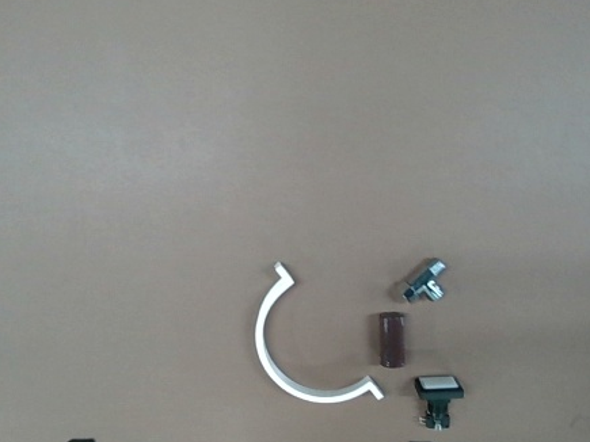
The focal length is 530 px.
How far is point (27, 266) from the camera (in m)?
0.622
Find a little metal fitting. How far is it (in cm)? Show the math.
Pixel: (423, 284)
Edge pixels: (424, 263), (424, 297)
Size in the image = 297 - 263 = 34 px
Physical size ~ 4.0 cm
Depth = focal length * physical size / size in the image = 530 * 4.0 / 34 = 62.4 cm
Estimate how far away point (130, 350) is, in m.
0.636
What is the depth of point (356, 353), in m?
0.633
